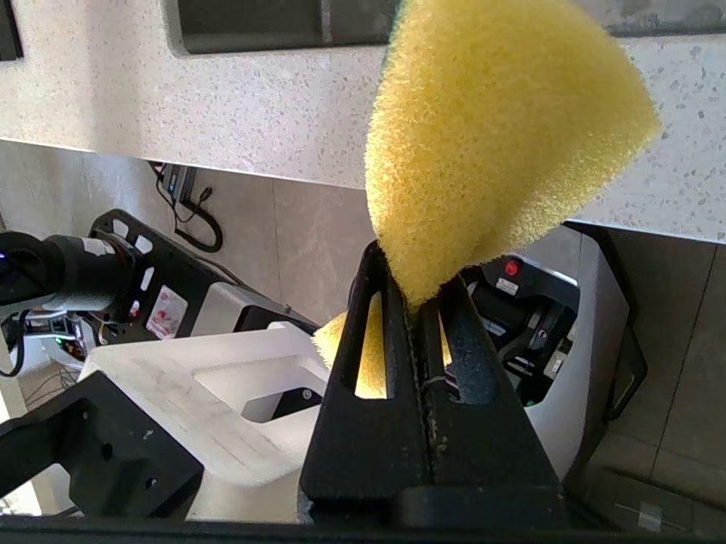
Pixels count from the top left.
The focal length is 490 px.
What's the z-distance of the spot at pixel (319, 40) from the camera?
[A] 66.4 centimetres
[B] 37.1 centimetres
B

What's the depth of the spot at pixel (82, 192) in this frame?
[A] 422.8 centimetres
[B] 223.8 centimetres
B

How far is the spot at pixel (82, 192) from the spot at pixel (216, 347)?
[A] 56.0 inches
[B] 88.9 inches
B

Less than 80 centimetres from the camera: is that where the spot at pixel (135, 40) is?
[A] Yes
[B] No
A

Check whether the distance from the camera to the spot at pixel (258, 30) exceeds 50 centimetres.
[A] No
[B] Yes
A

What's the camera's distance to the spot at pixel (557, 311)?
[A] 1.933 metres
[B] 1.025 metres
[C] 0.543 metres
B

